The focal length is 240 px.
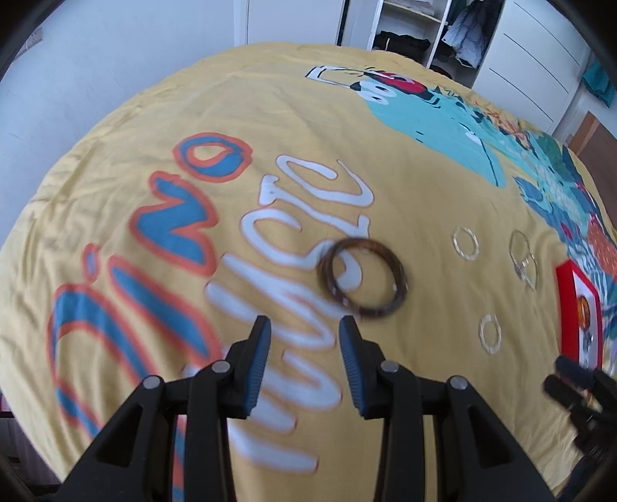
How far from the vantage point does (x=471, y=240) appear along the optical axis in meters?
0.231

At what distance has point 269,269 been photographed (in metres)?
0.180

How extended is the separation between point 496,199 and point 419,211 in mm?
186

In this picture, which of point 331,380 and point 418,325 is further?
point 418,325

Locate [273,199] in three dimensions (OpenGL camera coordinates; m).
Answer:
(-0.030, 0.056, -0.214)

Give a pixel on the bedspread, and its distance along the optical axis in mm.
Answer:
(405,185), 256 mm

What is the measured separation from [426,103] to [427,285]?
0.496 meters

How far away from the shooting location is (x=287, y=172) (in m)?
0.234

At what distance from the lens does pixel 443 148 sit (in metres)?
0.318

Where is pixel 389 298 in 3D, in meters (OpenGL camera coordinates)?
(0.070, -0.032, -0.188)

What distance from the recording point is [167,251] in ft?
0.570

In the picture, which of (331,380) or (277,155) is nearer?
(331,380)

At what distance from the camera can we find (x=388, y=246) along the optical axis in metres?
0.213

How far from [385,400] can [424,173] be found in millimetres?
296

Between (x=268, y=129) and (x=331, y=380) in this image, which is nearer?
(x=331, y=380)

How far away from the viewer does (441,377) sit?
15.5 cm

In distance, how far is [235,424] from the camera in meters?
0.118

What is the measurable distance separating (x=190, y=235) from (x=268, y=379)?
0.131m
